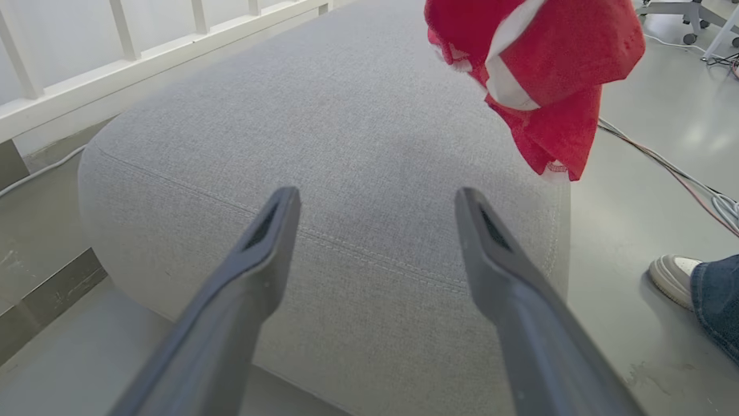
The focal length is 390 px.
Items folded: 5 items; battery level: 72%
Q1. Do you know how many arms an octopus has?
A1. An octopus has eight arms.

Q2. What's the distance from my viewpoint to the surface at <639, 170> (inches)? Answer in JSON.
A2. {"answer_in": 43.2}

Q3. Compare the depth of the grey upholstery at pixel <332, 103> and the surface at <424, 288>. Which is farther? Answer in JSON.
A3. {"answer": "grey upholstery at pixel <332, 103>"}

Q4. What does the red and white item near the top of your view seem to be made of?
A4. Soft fabric

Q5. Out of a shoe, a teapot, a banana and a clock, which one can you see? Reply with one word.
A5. Shoe

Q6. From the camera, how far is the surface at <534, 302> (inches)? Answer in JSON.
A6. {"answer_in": 2.9}

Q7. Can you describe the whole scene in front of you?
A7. My two gripper fingers are open in front of a large, rounded piece of grey upholstered furniture, with a red and white cloth at the upper right. A white railing runs along the upper left, and there are cables on the smooth, pale floor. Part of a person's foot and leg is visible at the right edge.

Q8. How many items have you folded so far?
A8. I have folded 5 items so far.

